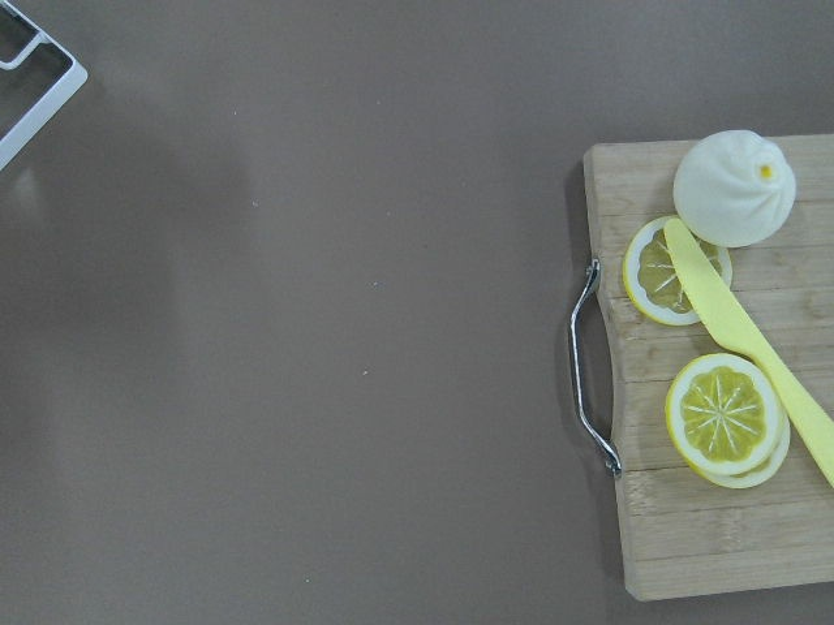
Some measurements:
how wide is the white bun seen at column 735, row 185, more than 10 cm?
No

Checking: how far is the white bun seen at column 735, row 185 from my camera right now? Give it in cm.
Roughly 29.1 cm.

